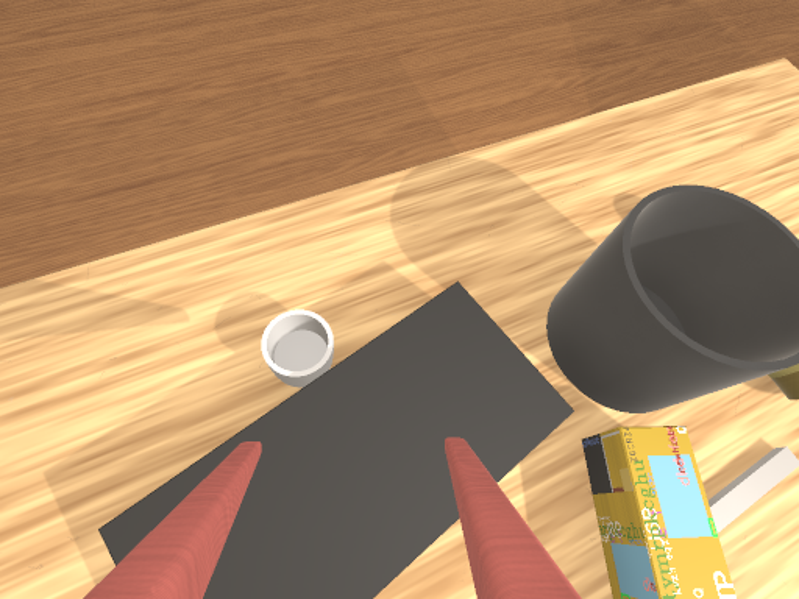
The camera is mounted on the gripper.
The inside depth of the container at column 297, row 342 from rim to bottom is 21 millimeters.
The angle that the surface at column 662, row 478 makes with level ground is 0°.
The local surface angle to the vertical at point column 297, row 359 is 90°.
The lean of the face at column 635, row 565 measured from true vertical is 0°.
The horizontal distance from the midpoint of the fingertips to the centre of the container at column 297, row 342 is 70 millimeters.
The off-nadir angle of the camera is 26°.
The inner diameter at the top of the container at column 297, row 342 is 32 millimeters.
